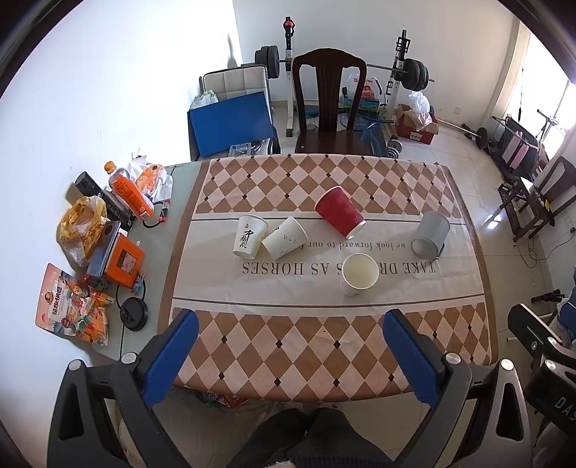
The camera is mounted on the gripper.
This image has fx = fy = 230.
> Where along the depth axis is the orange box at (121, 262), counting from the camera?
477 millimeters.
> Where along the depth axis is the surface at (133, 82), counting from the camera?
561 millimeters.
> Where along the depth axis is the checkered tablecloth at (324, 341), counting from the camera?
440 millimeters.
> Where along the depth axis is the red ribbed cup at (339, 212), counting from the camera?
526 millimeters.
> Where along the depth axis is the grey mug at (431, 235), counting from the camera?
465 millimeters.
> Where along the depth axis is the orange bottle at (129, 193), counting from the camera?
527 millimeters.
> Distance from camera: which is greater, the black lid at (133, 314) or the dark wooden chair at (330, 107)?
The dark wooden chair.
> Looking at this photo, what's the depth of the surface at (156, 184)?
694 millimeters.
